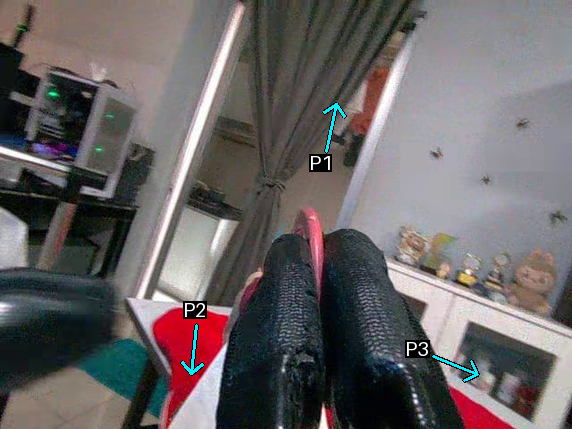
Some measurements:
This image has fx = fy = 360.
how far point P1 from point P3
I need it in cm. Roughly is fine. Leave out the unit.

113

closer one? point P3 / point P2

point P2

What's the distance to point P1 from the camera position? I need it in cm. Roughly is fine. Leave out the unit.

155

